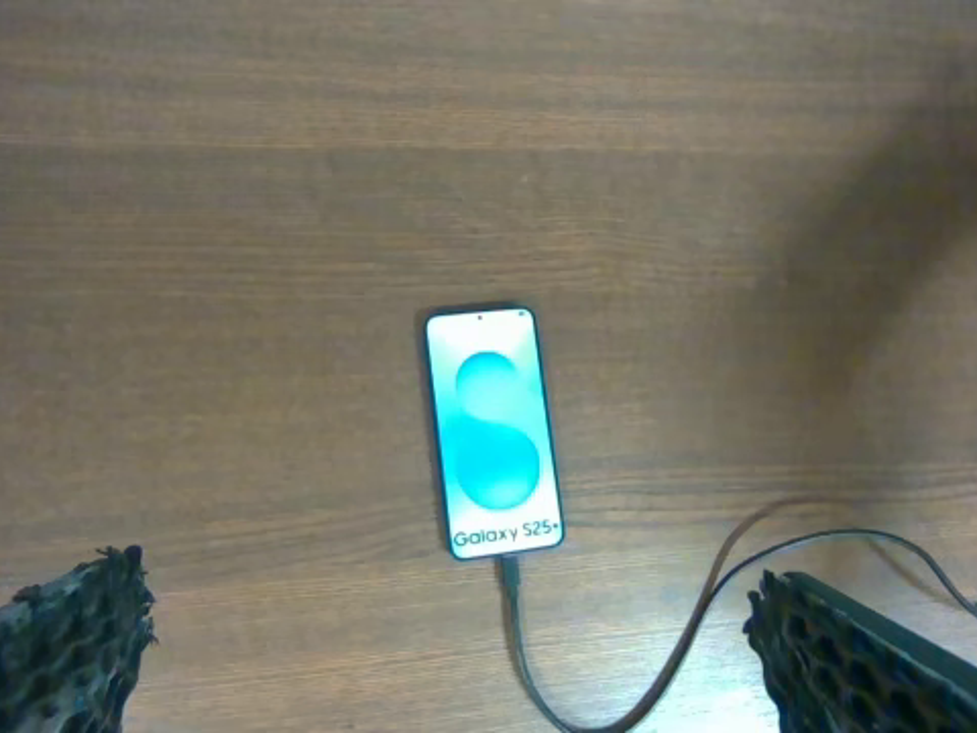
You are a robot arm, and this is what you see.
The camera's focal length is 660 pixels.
Prompt: would 20 cm of forward travel leave the gripper short of the phone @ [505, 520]
Answer yes or no.
Response: yes

Prompt: How far to the side of the end effector does the phone lie?
Response: 2.8 cm right

